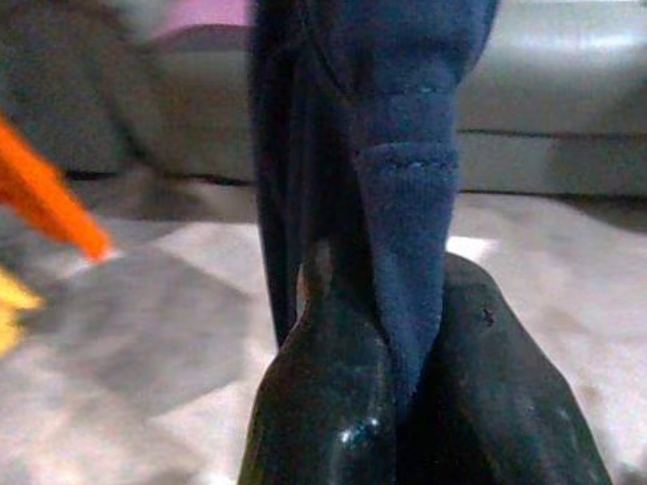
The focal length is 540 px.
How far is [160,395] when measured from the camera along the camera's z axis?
975 millimetres

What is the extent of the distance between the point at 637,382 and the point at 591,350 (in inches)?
3.42

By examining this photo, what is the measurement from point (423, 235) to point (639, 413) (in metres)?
0.976

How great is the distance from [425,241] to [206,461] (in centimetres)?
92.1

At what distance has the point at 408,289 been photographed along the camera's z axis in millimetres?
64

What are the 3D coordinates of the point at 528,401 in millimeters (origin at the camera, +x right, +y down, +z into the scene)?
(22, 17, 56)

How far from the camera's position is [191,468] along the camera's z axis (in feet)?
2.907

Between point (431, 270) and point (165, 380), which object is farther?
point (165, 380)

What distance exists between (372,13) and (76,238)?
1089 millimetres

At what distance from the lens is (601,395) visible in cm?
88.2

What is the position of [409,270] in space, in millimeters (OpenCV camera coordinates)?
(10, 3, 64)

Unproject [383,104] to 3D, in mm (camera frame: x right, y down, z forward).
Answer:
(7, -17, 66)

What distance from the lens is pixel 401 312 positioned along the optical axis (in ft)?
0.209

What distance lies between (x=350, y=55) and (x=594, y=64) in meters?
0.984

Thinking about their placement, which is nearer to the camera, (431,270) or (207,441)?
(431,270)

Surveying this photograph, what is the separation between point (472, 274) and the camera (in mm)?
70

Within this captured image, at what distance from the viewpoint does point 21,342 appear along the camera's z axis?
1097 mm

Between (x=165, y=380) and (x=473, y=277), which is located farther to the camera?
(x=165, y=380)

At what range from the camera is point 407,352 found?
64mm

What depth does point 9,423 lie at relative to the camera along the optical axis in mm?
976
